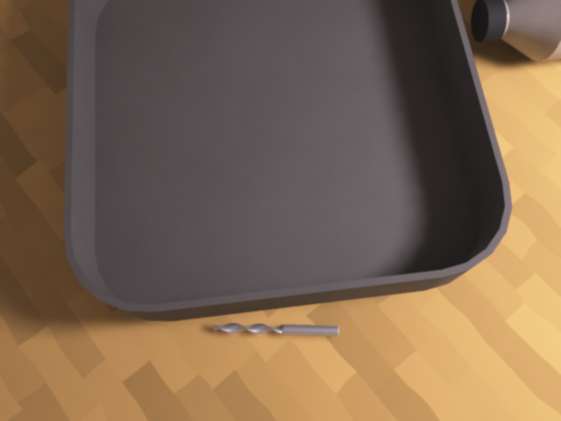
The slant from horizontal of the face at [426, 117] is 0 degrees.
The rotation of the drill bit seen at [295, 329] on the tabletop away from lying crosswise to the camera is 2 degrees.
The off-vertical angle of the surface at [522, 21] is 32 degrees.
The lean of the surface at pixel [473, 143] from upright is 0 degrees.
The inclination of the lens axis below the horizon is 71 degrees.
